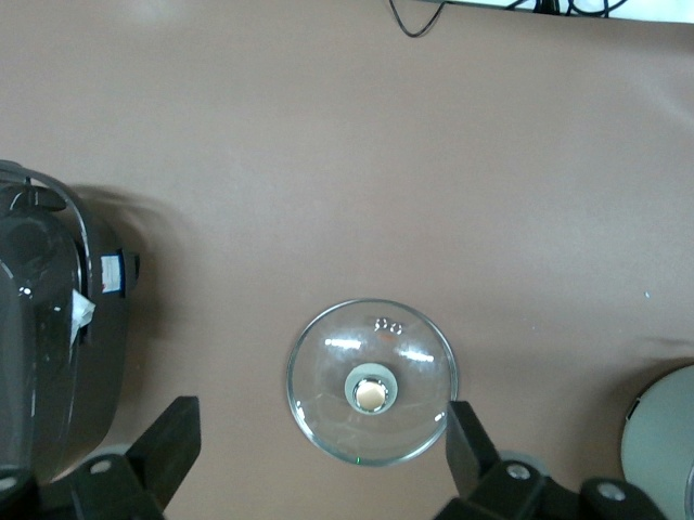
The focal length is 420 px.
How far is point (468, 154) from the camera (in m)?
0.582
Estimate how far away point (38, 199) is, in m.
0.469
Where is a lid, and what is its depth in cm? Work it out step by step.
Location: (372, 374)
Edge pixels: (287, 382), (457, 382)
Span in pixels = 457 - 287 = 170 px
Real span: about 24.0 cm
Distance = focal length * real span / span in pixels = 420 * 24.0 / 170 = 59.3 cm
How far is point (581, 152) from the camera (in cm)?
57.5
